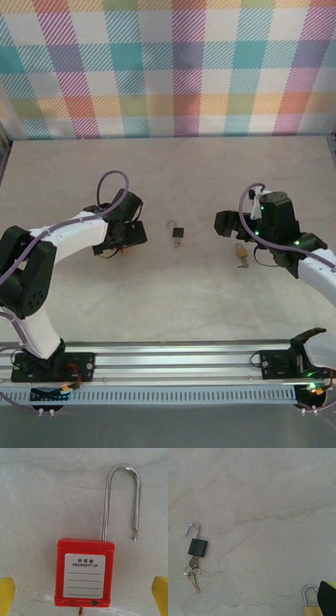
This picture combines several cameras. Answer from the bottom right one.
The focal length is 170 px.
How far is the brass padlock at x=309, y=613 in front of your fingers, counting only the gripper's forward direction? About 2.4 in.
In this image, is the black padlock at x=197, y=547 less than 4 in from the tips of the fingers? No.
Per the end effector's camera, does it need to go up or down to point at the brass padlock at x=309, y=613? Down.
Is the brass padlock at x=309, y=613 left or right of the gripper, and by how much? Right: 3.4 in.
